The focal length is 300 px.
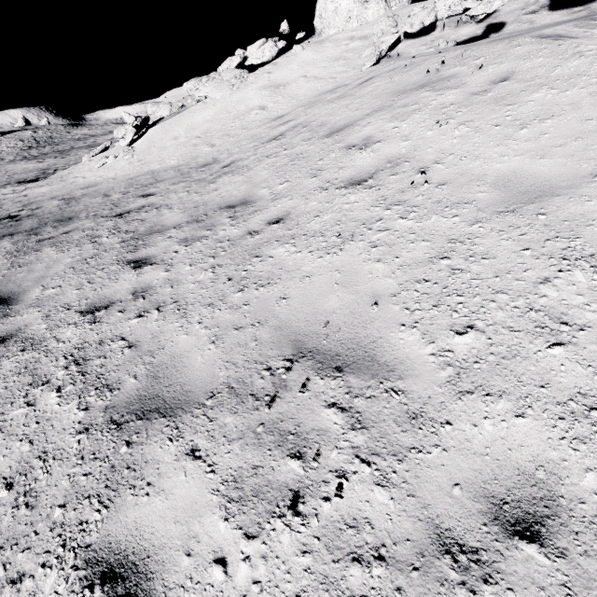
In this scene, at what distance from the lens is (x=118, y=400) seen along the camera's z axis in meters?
2.76

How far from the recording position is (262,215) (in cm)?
490

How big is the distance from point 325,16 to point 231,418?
15.7m

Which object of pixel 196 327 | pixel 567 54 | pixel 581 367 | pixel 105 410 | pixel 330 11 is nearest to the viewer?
pixel 581 367

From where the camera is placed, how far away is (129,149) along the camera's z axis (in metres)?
12.3

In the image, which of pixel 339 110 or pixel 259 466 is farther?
pixel 339 110

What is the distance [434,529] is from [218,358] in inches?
81.2

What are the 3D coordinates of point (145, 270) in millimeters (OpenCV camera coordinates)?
(-2347, -421, 4566)

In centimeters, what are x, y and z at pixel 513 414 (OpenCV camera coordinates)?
(139, 75, 194)

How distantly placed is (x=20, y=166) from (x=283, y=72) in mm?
40113

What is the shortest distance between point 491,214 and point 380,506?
2.89 m

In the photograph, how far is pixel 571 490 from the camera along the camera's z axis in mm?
1680

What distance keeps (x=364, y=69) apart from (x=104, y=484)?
11260mm

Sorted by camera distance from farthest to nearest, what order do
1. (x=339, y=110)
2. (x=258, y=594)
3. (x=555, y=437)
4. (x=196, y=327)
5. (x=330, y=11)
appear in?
(x=330, y=11) → (x=339, y=110) → (x=196, y=327) → (x=555, y=437) → (x=258, y=594)

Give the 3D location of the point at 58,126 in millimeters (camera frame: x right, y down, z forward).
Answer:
(-52606, -37693, 65375)

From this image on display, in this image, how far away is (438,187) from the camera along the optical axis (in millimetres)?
3719

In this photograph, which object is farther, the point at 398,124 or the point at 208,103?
the point at 208,103

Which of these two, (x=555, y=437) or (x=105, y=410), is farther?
(x=105, y=410)

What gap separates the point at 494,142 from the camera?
156 inches

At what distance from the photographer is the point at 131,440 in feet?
7.90

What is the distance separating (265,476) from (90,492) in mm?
1322

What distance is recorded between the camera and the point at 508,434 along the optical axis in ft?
6.19

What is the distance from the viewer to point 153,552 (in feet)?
5.97
